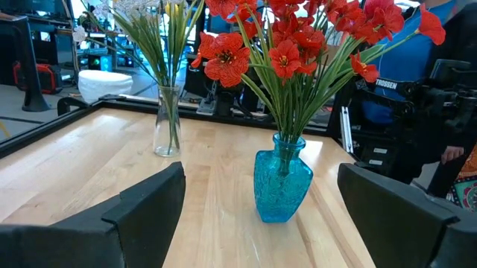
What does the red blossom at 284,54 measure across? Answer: About 27 millimeters
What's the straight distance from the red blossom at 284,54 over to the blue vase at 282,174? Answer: About 158 millimeters
